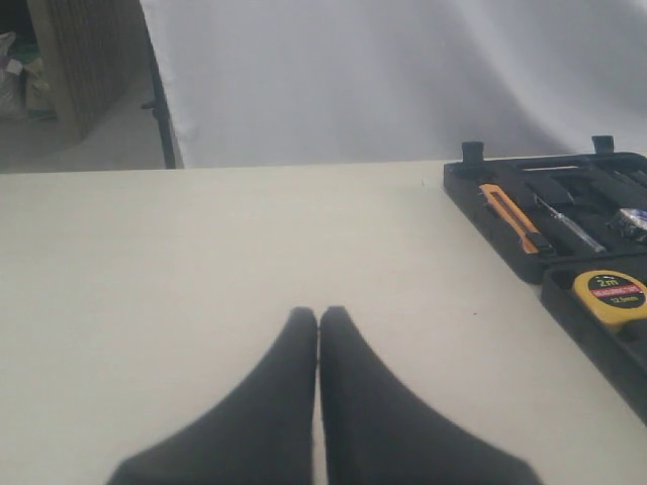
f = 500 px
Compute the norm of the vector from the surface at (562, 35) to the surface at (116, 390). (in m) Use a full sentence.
Going straight from the surface at (562, 35) to the surface at (116, 390) covers 0.86 meters.
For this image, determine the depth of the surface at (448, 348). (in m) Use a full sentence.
The surface at (448, 348) has a depth from the camera of 0.37 meters.
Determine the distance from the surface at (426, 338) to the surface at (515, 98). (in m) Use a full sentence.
The straight-line distance between the surface at (426, 338) and the surface at (515, 98) is 0.65 meters.
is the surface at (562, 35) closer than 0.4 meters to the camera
No.
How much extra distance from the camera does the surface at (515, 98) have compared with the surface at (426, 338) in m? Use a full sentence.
The depth of the surface at (515, 98) exceeds that of the surface at (426, 338) by 0.51 meters.
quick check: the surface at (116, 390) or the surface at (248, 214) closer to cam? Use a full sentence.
Of the surface at (248, 214) and the surface at (116, 390), the one nearer the lens is the surface at (116, 390).
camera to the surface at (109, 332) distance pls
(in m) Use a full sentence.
In this image, the depth of the surface at (109, 332) is roughly 0.39 meters.
